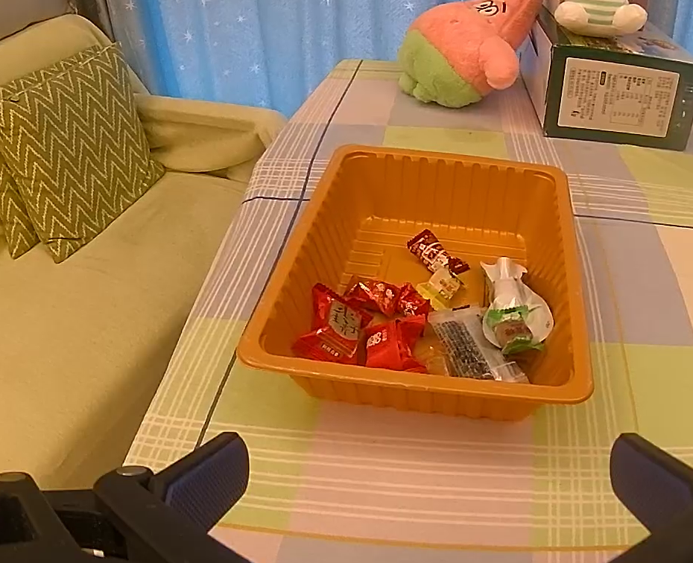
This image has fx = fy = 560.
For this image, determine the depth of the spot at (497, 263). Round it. Looks like 45 centimetres.
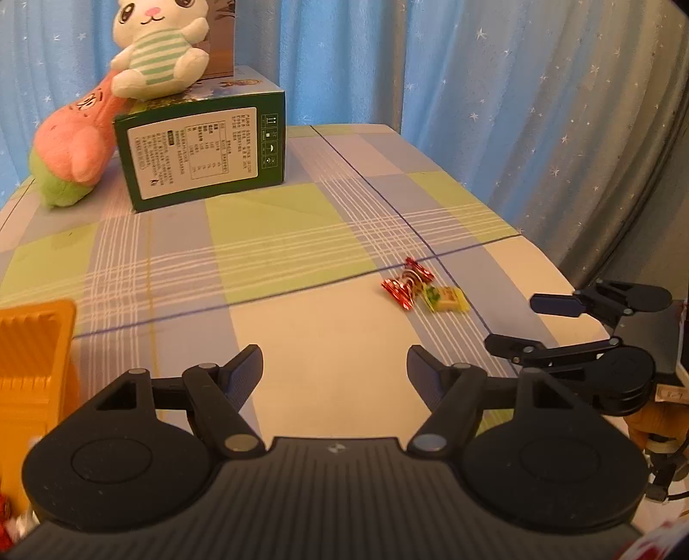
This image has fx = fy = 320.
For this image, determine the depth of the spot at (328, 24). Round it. Looks like 55 centimetres.
